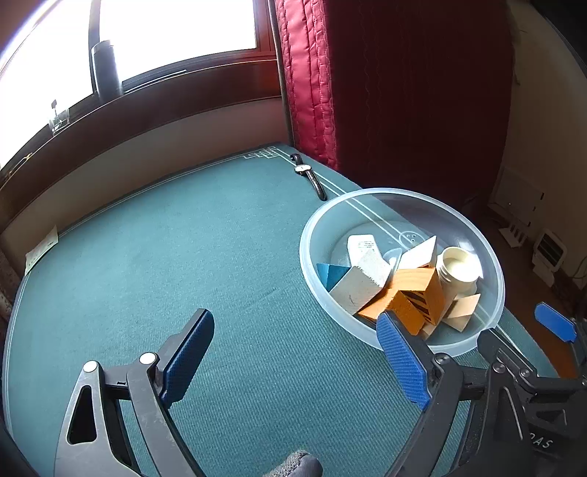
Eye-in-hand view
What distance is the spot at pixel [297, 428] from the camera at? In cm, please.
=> 12.6 cm
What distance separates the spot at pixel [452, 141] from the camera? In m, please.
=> 0.514 m
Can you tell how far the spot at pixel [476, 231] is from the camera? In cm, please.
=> 21.4 cm
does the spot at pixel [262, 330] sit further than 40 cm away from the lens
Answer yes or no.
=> no
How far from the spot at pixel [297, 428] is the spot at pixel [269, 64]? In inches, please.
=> 26.5 in
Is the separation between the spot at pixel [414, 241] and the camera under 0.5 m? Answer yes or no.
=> yes
